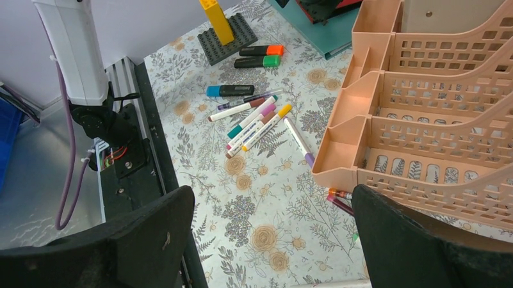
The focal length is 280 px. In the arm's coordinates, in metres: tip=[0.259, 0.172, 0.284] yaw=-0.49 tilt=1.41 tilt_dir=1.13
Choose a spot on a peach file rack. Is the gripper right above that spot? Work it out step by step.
Peach file rack: pixel (458, 169)
Spot straight below the gripper: (331, 267)
Offset right in the image: about 0.192 m
Offset up in the image: about 0.120 m
Image right, in the arm's axes = (cos(yaw), sin(yaw)) = (cos(-0.49), sin(-0.49)) = (0.882, -0.471)
Image up, in the arm's axes = (-sin(yaw), cos(yaw)) = (0.471, 0.882)
Move = offset right * image right + offset up * image up = 0.192 * (0.882, -0.471) + 0.120 * (0.471, 0.882) = (0.226, 0.015) m
Goal = tip + move = (0.259, 0.172) + (0.226, 0.015) = (0.485, 0.187) m
Length of the move = sqrt(0.226^2 + 0.015^2) = 0.226 m
Lined up (within 0.02 m)? 0.226 >= 0.02, so no
